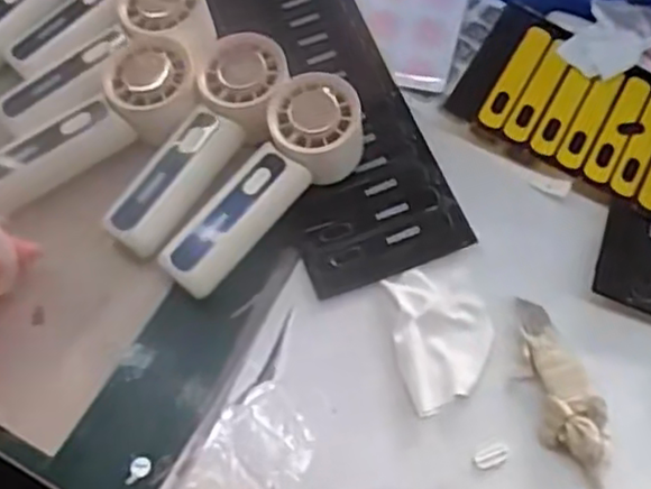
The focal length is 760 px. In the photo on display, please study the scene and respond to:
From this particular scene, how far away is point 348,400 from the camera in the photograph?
0.436 metres

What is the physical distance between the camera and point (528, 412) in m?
0.433

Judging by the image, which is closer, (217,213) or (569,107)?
(217,213)

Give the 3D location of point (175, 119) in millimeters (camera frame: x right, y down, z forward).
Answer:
(-96, -81, 491)

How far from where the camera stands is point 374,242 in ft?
1.591

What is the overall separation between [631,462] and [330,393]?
17.1cm

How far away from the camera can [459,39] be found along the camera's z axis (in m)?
0.559

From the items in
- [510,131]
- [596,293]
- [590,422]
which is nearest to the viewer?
[590,422]

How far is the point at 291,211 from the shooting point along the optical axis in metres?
0.490

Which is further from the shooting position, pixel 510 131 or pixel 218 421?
pixel 510 131

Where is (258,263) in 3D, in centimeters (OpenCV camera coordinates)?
(-4.1, 1.1, 48.0)

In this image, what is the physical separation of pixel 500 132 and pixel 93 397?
304 millimetres

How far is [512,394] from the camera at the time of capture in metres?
0.438

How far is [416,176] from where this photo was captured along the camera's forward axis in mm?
502

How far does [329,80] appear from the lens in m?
0.474

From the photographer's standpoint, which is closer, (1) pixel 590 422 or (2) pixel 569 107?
(1) pixel 590 422

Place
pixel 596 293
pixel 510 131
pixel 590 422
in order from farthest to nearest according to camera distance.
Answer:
pixel 510 131, pixel 596 293, pixel 590 422

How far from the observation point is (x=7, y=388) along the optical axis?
44.8 centimetres

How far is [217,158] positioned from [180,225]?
5.3 cm

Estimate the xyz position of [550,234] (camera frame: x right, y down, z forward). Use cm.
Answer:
(14.4, -0.6, 47.9)

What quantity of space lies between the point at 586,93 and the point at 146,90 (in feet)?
0.971

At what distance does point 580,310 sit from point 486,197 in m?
0.097

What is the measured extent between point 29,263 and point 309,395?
188 millimetres
